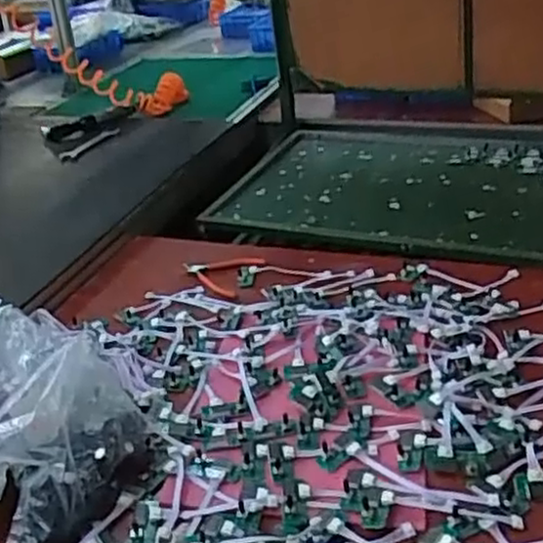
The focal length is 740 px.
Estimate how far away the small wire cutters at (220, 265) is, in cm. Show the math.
Edge pixels: (185, 270), (265, 262)
True size ≈ 13.5 cm
Size in pixels = √((265 − 185)² + (270 − 262)²) = 80 px
Depth = focal length × true size ÷ size in pixels = 740 × 13.5 ÷ 80 = 124.9 cm
